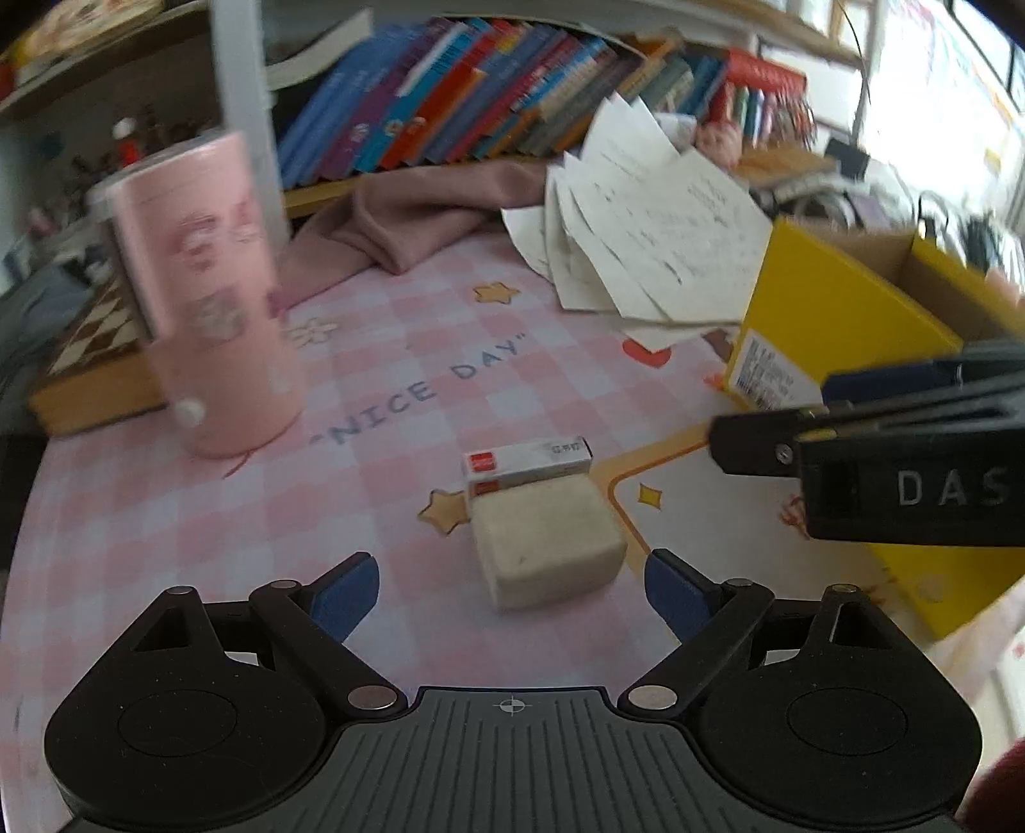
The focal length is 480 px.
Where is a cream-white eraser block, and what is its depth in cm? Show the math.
Pixel: (549, 539)
Edges: (479, 558), (616, 523)
Span in pixels = √((616 − 479)² + (558 − 523)²) = 141 px
True span ≈ 5.5 cm
Distance = focal length × true span ÷ span in pixels = 480 × 5.5 ÷ 141 = 18.7 cm
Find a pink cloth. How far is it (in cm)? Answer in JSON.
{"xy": [396, 218], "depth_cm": 39.7}
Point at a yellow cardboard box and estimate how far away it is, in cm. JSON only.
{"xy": [838, 302], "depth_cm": 18.9}
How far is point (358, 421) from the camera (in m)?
0.259
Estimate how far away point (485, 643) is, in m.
0.177
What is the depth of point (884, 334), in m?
0.169
